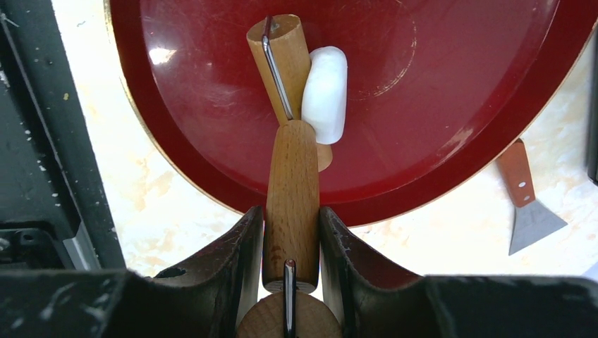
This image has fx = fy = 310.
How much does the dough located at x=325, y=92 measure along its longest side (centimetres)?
5.5 centimetres
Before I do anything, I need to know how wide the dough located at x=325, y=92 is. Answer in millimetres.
24 millimetres
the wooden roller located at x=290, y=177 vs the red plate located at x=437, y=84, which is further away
the red plate
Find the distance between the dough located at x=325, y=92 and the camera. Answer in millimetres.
161 millimetres
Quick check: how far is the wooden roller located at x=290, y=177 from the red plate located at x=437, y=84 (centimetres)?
16.5 centimetres
